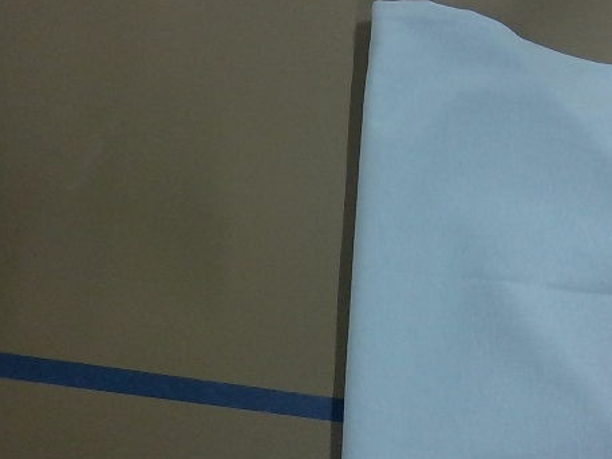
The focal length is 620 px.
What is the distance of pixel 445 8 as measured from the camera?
13.29 inches

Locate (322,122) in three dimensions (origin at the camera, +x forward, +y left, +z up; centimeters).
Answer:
(31.3, -0.8, 5.4)

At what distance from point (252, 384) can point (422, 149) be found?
0.144 metres

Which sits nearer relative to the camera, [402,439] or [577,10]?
[402,439]

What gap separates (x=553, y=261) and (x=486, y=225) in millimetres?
40

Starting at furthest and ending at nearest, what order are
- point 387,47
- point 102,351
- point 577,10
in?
1. point 577,10
2. point 387,47
3. point 102,351

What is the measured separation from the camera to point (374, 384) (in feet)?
0.924

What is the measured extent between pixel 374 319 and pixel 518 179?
0.111m

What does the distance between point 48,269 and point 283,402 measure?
0.387 feet

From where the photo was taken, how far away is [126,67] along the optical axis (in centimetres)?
29.8

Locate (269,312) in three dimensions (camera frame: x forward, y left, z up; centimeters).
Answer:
(28.6, 1.7, -3.8)

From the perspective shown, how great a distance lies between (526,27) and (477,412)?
0.213 metres

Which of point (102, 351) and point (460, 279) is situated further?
point (460, 279)

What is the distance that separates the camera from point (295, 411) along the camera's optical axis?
10.96 inches

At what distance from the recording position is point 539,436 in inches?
11.72

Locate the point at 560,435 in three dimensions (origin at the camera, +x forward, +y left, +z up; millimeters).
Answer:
(300, -121, -98)

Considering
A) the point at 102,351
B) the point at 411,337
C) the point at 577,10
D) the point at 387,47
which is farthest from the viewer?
the point at 577,10

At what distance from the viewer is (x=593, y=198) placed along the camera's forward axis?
334 mm

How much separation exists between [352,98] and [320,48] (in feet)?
0.102

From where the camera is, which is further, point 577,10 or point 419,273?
point 577,10

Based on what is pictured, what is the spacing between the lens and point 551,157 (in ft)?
1.098

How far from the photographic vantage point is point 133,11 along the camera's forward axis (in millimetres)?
305

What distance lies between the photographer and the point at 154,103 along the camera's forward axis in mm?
297
